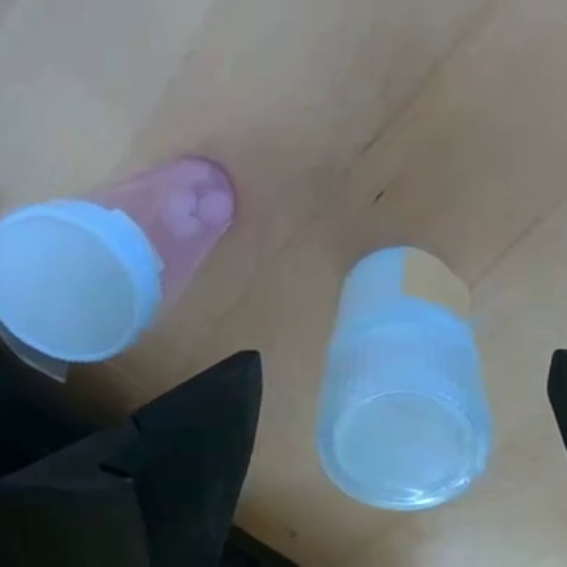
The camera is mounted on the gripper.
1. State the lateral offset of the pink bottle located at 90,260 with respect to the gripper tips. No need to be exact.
It comes to 5 centimeters to the left.
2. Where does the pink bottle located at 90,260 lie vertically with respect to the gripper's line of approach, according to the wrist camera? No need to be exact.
I'd say 3 centimeters up.
